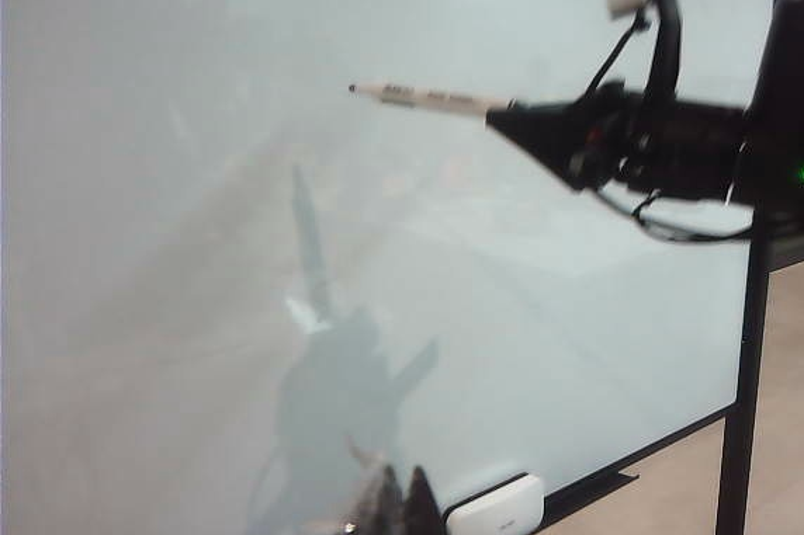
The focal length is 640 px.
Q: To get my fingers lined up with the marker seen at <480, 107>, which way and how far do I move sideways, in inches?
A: Right 0.7 inches.
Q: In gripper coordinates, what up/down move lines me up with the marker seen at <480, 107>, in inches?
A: Down 2.1 inches.
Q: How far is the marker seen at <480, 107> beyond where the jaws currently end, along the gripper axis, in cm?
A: 35.6 centimetres.
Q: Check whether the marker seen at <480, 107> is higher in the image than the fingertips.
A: Yes.
